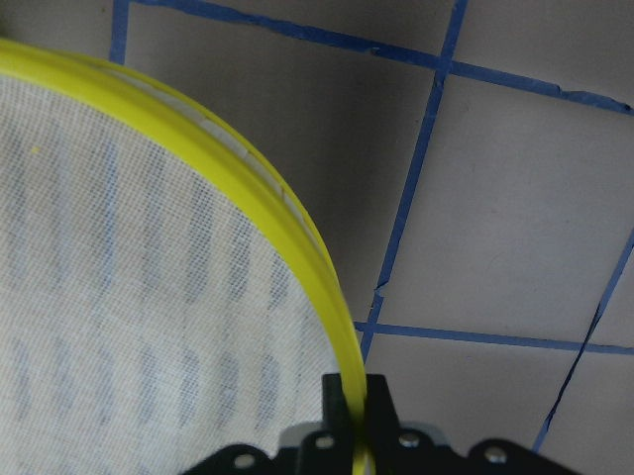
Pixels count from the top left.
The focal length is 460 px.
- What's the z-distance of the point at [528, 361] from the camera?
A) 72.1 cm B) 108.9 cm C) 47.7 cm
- C) 47.7 cm
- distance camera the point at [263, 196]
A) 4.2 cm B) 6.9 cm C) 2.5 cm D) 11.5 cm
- D) 11.5 cm
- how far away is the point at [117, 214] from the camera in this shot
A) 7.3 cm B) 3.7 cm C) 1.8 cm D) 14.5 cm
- D) 14.5 cm
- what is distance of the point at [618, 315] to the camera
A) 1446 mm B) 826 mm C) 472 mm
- C) 472 mm
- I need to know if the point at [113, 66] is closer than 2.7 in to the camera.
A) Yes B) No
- B) No
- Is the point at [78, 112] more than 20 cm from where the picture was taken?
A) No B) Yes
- A) No
